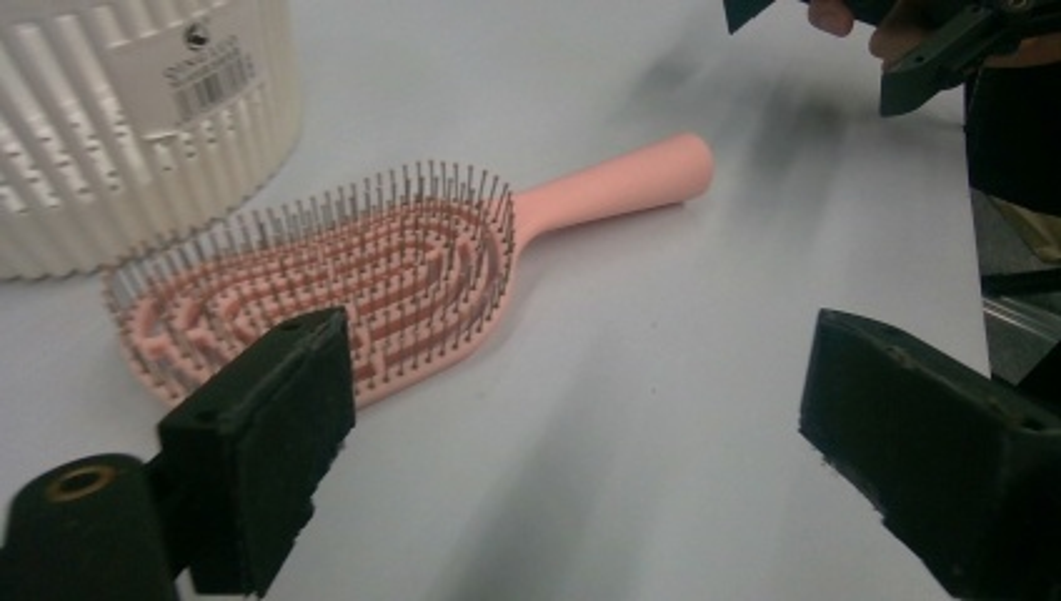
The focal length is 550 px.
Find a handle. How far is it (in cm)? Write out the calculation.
Location: (656, 176)
Endpoints: (601, 163), (620, 215)
Apparent span = √((620 − 601)² + (215 − 163)²) = 55 px
True span ≈ 2.3 cm
Depth = focal length × true span ÷ apparent span = 550 × 2.3 ÷ 55 = 23.0 cm
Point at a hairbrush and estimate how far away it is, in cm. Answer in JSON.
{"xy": [396, 249], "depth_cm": 19.3}
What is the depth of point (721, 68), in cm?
35.1
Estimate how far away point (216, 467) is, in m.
0.061
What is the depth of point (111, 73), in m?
0.142
